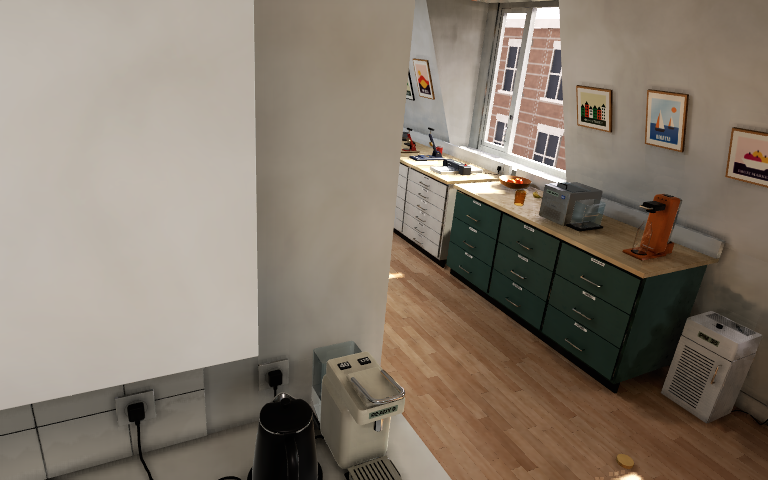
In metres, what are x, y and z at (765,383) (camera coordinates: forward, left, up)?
(2.955, -2.283, -0.859)

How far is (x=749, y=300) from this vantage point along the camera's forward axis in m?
2.986

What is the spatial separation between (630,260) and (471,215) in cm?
143.3

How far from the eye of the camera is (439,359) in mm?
3310

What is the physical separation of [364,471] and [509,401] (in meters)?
1.956

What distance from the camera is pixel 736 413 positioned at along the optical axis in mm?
3038

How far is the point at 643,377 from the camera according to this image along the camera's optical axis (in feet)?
10.861

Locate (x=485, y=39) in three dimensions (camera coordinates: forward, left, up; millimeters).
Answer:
(5177, -1064, 2102)

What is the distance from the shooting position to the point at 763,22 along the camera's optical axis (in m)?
2.397

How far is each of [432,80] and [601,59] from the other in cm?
222.6

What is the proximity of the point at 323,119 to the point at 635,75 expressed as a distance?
8.931 feet

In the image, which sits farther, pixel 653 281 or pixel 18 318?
pixel 653 281

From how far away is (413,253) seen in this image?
16.317 feet

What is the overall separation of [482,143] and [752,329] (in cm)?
313.7

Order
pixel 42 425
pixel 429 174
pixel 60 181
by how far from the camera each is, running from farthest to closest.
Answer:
1. pixel 429 174
2. pixel 42 425
3. pixel 60 181

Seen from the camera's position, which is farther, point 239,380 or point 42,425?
point 239,380

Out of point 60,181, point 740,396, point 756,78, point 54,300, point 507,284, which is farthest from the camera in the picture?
point 507,284

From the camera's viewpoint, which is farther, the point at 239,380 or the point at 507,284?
the point at 507,284

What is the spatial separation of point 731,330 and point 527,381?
1.195m

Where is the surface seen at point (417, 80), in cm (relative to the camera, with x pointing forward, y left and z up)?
(549.2, -37.3, 177.4)

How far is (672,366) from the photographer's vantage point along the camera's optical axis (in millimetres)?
3073

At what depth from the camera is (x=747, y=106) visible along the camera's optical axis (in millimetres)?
2620

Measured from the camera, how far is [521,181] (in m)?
4.293
